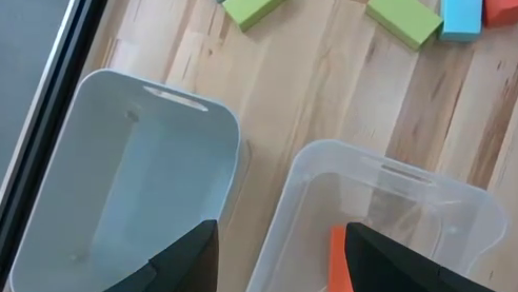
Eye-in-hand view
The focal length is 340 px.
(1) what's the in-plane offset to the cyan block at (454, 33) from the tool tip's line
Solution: 0.154 meters to the right, then 0.075 meters up
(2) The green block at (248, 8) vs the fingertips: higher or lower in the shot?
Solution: higher
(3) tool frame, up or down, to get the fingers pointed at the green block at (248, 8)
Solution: up
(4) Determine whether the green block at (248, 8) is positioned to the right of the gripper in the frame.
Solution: no
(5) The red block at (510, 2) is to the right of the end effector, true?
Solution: yes
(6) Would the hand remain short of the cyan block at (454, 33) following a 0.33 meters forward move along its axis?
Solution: no
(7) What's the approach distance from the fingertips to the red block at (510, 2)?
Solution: 0.205 meters
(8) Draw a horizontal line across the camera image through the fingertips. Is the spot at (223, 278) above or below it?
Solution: below
